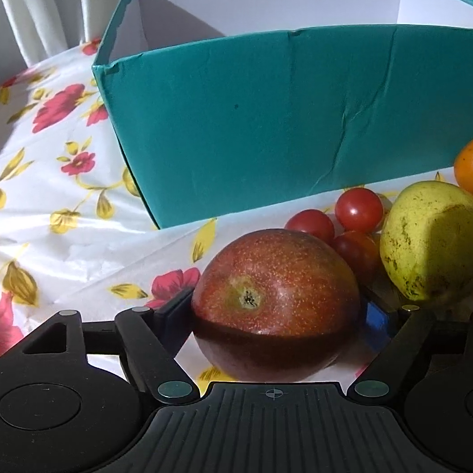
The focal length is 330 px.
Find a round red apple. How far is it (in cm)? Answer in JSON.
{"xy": [277, 300], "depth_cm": 10.3}
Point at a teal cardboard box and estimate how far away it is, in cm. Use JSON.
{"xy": [250, 85], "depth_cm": 12.8}
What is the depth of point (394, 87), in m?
0.146
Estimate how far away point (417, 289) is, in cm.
12.5
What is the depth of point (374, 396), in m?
0.059
